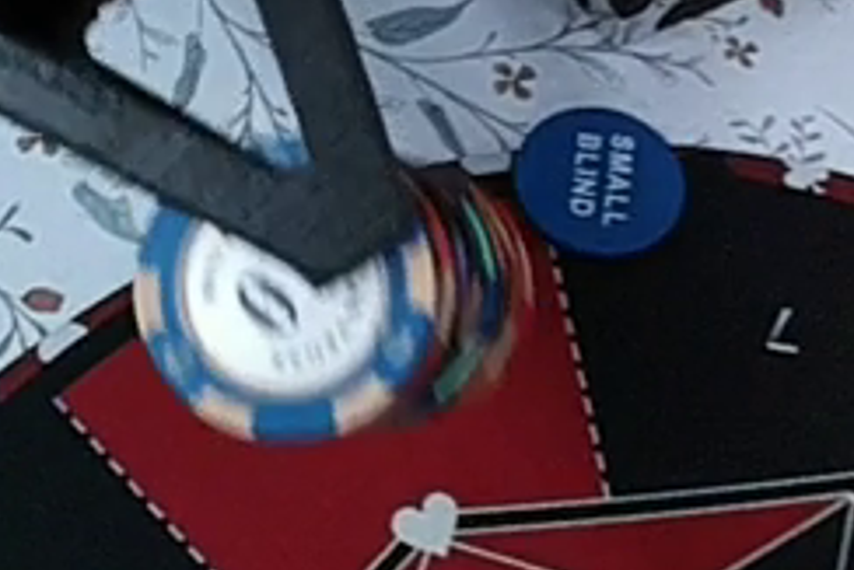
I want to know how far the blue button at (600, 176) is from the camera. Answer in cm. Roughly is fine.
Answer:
Depth: 33cm.
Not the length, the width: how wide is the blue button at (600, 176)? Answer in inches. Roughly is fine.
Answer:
2in or so.
